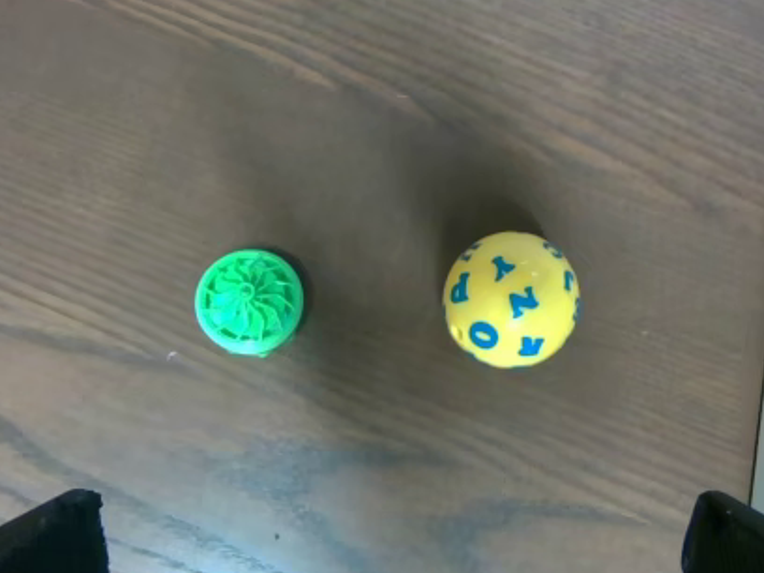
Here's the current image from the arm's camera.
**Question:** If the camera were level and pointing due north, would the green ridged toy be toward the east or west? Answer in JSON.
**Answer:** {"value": "west"}

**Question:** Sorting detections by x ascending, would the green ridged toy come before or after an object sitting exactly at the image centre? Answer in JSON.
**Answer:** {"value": "before"}

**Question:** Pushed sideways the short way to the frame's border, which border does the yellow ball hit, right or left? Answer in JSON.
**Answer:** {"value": "right"}

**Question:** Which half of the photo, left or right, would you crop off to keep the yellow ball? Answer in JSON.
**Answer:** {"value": "left"}

